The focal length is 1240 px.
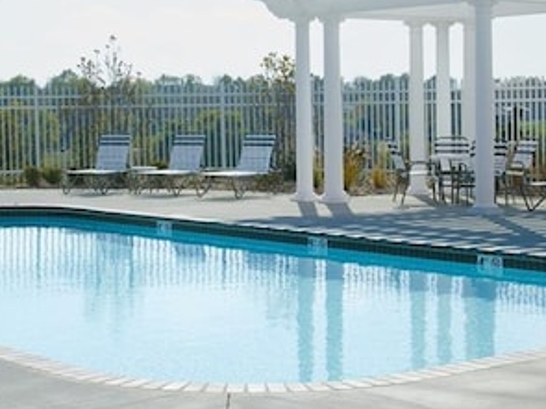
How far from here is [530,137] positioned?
20586mm

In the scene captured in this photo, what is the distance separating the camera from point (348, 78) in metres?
22.8

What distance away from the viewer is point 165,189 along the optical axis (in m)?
20.8

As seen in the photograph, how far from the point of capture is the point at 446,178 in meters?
19.2

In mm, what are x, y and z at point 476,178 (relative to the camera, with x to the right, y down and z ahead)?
(2507, -328, 15591)

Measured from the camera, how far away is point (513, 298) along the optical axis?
10.4 m

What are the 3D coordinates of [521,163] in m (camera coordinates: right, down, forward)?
(3.41, -0.57, 17.42)

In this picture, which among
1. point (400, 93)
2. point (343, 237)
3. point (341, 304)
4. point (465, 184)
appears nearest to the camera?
point (341, 304)

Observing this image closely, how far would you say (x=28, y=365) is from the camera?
6133 mm

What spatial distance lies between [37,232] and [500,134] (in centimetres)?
852

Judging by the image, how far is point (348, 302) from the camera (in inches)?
409

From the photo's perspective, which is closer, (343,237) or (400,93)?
(343,237)

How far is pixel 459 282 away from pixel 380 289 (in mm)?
725

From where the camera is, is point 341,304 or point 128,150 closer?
point 341,304

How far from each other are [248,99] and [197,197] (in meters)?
3.59

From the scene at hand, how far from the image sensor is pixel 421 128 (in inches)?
769

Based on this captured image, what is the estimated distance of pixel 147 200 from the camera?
60.2 ft

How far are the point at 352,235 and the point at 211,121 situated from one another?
10158 millimetres

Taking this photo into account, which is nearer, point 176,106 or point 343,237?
point 343,237

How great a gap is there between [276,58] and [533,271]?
36.2ft

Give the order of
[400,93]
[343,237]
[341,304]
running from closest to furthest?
[341,304] → [343,237] → [400,93]

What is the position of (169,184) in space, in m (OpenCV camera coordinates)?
(-1.75, -0.34, 20.93)

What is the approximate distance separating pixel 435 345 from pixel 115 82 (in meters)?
14.6
